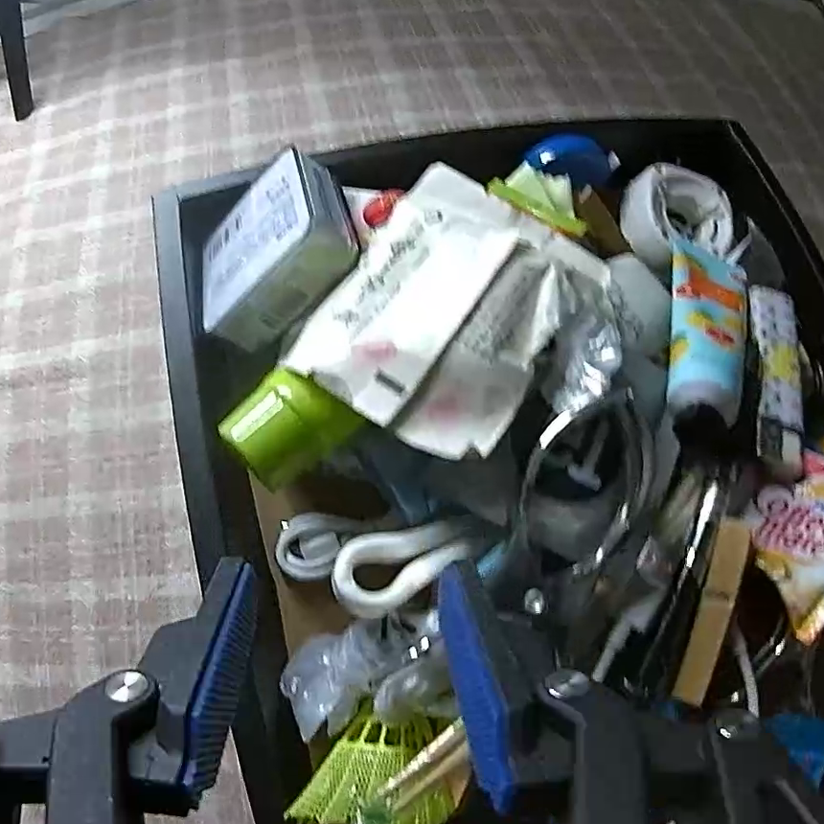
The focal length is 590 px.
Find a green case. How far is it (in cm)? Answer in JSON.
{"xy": [287, 425], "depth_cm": 15.9}
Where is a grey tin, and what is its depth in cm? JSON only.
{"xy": [273, 253], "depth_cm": 19.2}
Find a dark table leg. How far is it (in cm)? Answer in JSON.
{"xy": [14, 33], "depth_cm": 25.9}
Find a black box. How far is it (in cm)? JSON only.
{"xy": [177, 320], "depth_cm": 21.0}
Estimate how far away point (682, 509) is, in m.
0.153
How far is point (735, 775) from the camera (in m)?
0.051
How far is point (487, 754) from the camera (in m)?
0.069
